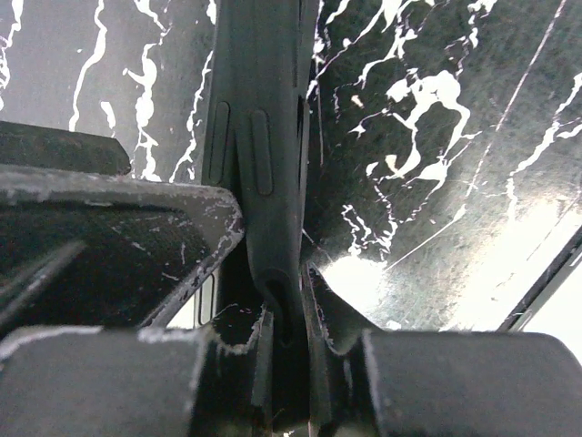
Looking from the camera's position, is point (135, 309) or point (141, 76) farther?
point (141, 76)

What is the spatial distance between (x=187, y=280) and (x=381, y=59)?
0.344 ft

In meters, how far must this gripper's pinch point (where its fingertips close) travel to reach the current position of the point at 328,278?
0.03

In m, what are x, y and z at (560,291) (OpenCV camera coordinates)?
(0.101, 0.026, 0.134)

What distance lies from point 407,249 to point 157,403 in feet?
0.44

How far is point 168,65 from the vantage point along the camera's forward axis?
5.88 inches

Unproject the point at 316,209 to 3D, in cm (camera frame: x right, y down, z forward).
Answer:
(1.0, -0.5, 15.6)

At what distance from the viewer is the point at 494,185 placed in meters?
0.13

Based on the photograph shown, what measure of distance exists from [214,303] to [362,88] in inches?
3.71

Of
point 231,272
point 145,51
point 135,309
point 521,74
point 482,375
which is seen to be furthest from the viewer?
point 145,51

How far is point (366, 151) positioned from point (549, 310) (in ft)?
0.31

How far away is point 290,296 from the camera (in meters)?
0.09

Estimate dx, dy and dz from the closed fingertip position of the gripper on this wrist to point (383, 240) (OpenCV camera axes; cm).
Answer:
(4.0, -1.1, 0.4)

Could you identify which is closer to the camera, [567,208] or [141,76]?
[567,208]

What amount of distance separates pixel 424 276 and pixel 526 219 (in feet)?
0.15

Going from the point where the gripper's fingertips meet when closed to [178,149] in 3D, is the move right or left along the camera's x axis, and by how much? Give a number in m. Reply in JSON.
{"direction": "left", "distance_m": 0.051}

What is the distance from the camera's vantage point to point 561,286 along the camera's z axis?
0.13m

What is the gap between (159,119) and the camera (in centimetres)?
15.9

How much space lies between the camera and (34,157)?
97 millimetres

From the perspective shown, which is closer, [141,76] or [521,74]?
[521,74]

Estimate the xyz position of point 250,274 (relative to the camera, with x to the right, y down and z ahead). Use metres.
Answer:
(-0.012, 0.014, 0.093)

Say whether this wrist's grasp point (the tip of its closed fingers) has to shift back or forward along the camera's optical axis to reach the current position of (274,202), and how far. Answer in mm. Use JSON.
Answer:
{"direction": "back", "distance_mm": 71}

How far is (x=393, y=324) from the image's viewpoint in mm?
167

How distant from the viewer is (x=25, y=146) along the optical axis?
0.10 metres

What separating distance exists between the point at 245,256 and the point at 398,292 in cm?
9.3

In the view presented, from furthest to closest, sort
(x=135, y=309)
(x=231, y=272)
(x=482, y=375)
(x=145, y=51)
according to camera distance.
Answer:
(x=145, y=51) → (x=231, y=272) → (x=135, y=309) → (x=482, y=375)

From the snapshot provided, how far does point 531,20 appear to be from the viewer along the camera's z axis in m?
0.11
